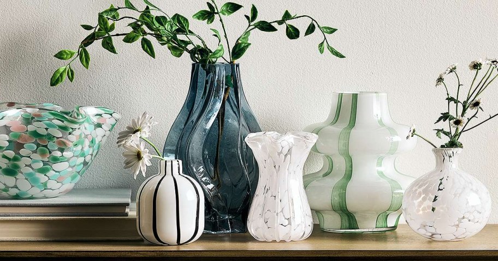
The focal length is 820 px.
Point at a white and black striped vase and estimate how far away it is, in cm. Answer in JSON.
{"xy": [170, 206], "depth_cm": 124.0}
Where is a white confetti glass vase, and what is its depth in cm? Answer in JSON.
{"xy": [280, 186], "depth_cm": 128.8}
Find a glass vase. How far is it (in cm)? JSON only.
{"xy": [217, 145], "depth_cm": 133.9}
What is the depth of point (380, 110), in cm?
139.6
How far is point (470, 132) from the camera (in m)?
1.53
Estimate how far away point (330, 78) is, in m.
1.50
